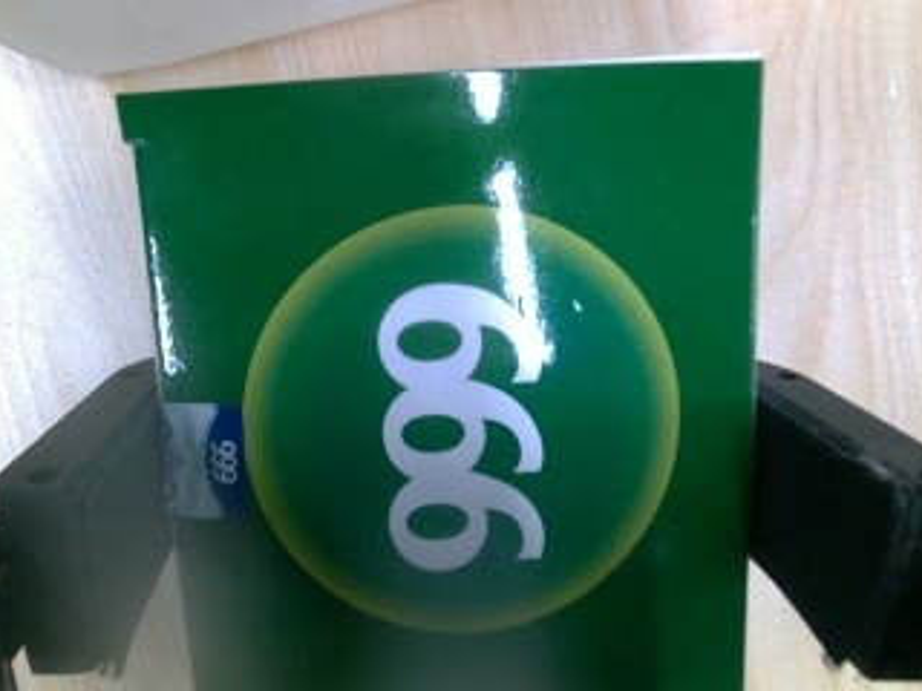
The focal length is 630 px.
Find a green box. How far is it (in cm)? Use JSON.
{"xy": [448, 246], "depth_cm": 7.2}
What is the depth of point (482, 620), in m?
0.08
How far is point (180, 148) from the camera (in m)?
0.07
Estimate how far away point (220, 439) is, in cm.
7.8
